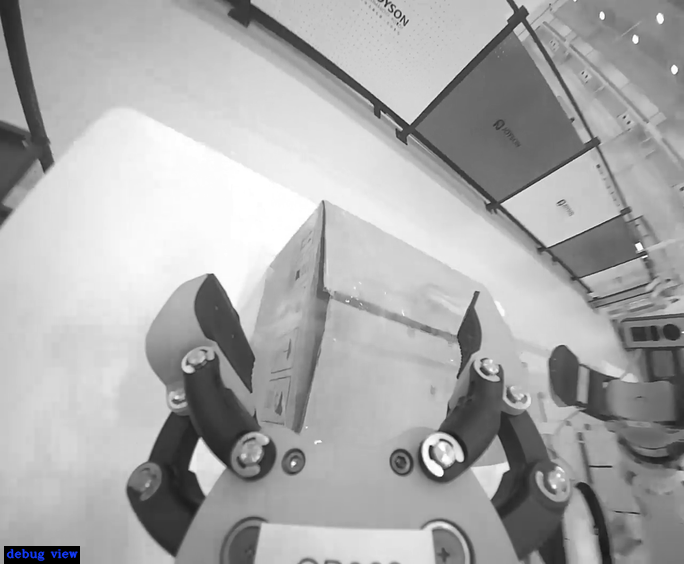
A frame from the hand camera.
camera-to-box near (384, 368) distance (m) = 0.22
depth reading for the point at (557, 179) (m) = 2.73
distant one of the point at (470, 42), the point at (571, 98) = point at (571, 98)
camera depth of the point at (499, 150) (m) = 2.47
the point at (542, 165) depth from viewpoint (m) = 2.61
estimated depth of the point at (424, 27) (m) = 1.59
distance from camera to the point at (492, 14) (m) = 1.50
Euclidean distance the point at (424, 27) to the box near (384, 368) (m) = 2.30
